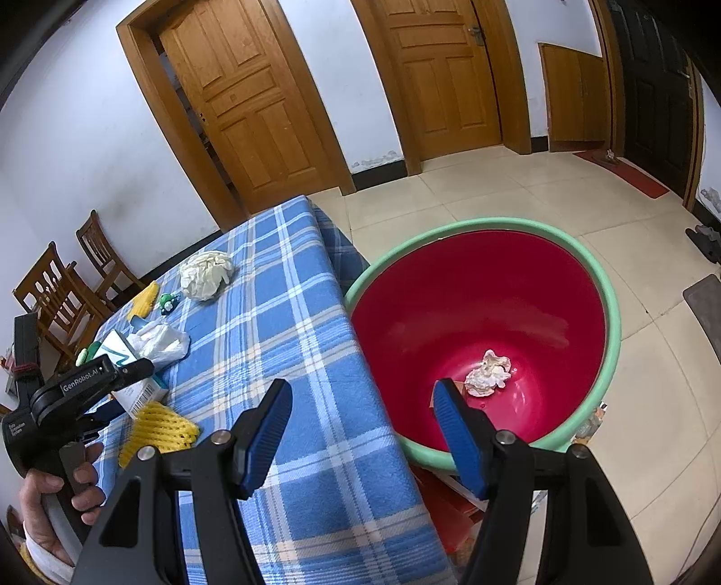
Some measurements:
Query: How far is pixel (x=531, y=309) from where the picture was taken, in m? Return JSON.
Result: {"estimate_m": 0.289}
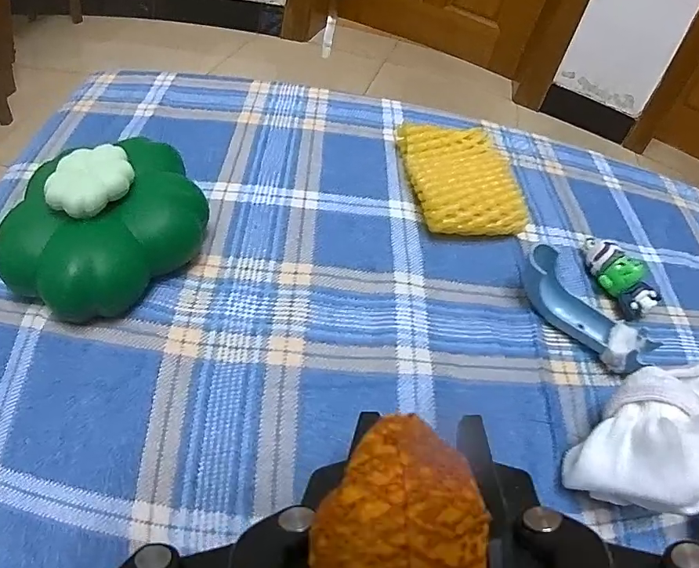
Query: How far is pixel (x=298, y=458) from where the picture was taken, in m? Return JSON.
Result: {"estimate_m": 0.148}
